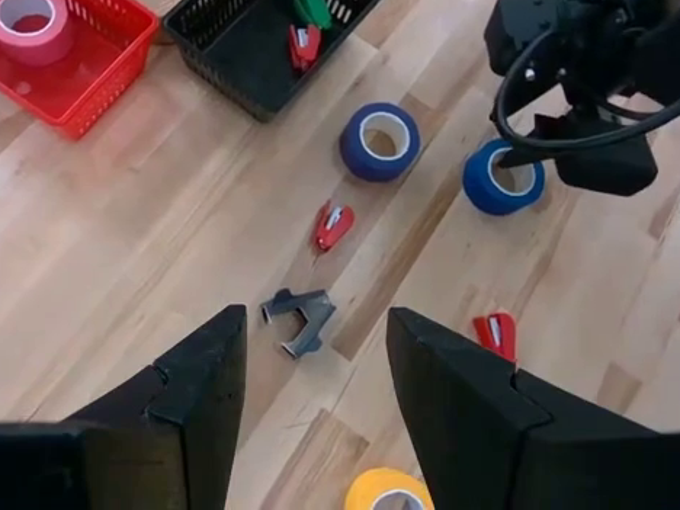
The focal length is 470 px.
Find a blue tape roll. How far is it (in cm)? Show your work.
Pixel: (382, 116)
Edges: (340, 142), (419, 142)
Apparent size = 419 − 340 = 79 px
Real size ≈ 6.8 cm
Depth = focal length × real size / apparent size = 470 × 6.8 / 79 = 40.5 cm
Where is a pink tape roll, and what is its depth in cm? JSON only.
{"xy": [28, 23], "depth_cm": 38.8}
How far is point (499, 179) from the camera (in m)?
0.423
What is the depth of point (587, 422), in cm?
5.8
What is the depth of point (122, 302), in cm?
35.9
